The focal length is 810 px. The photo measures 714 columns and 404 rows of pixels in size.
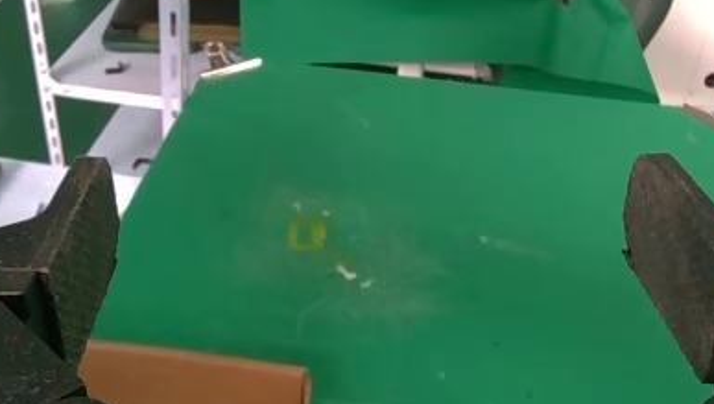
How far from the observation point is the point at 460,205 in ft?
2.50

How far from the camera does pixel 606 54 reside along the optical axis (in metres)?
1.41

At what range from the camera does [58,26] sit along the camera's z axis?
2586 millimetres

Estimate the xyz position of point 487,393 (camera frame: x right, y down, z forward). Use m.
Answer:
(0.093, 0.136, 0.596)

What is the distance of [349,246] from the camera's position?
70.6 centimetres

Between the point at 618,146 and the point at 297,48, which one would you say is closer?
the point at 618,146

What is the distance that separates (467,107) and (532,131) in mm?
77

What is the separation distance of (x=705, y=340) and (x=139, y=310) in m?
0.55

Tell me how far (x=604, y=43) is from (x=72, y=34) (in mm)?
1806

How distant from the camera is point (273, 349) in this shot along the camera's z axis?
609 millimetres

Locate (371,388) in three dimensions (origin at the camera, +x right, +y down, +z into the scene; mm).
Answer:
(10, 132, 589)

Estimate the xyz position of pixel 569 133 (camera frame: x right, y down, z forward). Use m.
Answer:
(0.227, -0.075, 0.872)

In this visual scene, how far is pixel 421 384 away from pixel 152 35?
1.58 m

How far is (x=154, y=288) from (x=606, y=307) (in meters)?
0.37

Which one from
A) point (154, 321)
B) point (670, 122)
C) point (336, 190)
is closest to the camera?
point (154, 321)

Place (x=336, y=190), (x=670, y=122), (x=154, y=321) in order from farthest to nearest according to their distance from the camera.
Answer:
1. (x=670, y=122)
2. (x=336, y=190)
3. (x=154, y=321)

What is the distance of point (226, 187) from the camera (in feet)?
2.48

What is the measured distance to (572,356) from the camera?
2.064 ft

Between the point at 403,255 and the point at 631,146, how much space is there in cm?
31.5

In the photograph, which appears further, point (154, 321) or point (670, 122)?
point (670, 122)

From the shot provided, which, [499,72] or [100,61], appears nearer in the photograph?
[499,72]

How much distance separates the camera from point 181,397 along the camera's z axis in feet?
1.75

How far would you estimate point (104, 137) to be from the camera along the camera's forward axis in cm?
203.4
